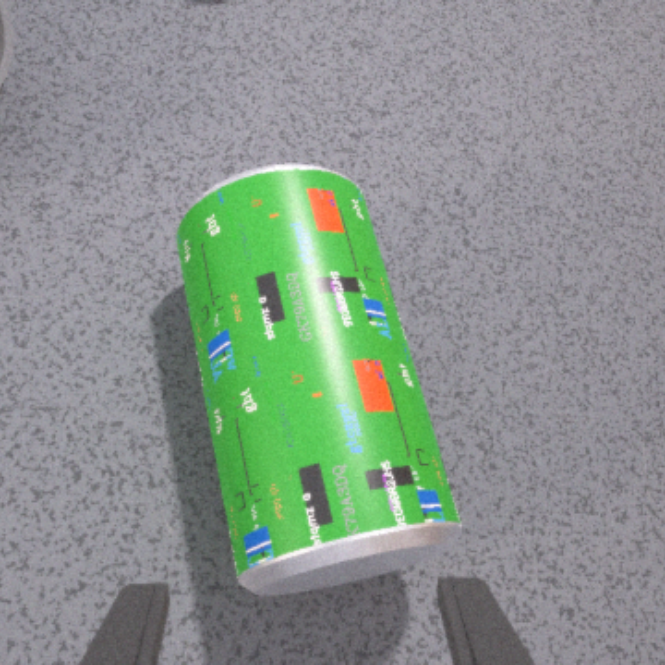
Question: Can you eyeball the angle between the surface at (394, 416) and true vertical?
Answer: 71°

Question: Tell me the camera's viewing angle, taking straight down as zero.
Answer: 31°

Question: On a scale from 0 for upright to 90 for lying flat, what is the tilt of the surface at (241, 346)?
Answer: 40°

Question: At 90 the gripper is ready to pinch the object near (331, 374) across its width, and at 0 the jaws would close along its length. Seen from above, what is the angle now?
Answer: 78°

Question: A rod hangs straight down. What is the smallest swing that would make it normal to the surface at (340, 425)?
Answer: 10°

